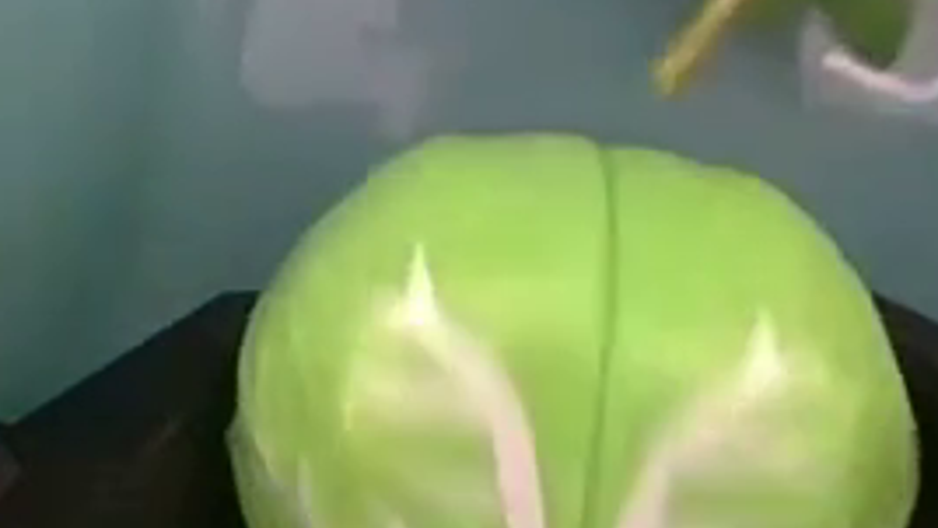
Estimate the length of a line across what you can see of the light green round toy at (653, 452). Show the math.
True size: about 4.9 cm
Opposite edges: (239, 376), (910, 500)
Apparent size = sqrt((910 - 239)^2 + (500 - 376)^2) = 682 px
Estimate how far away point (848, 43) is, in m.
0.118
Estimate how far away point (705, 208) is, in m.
0.083
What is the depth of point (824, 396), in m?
0.076
